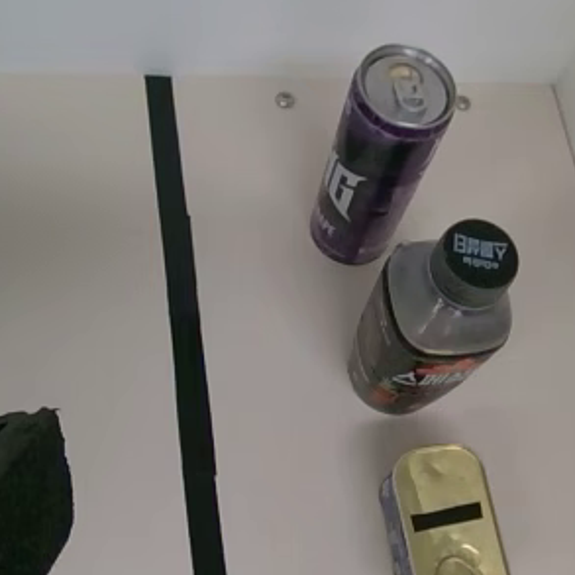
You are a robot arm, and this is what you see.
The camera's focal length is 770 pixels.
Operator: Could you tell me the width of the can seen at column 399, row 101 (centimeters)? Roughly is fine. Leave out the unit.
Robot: 5
